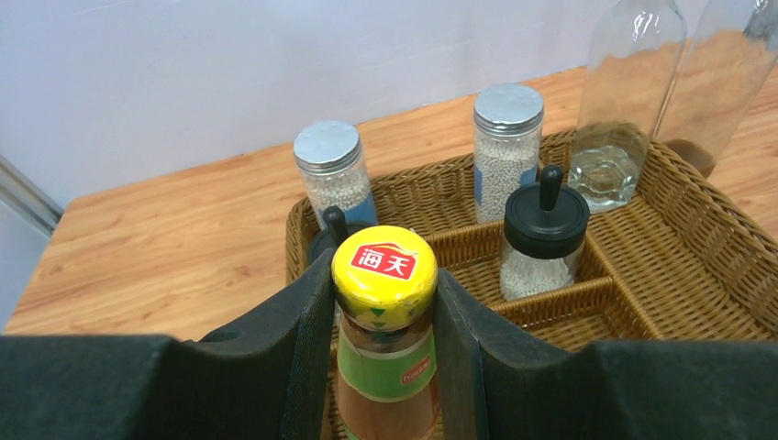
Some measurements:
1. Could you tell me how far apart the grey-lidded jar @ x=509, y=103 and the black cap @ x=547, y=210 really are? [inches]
4
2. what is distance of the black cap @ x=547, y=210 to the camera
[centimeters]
30
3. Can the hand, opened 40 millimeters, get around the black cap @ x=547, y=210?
No
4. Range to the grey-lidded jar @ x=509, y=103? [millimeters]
330
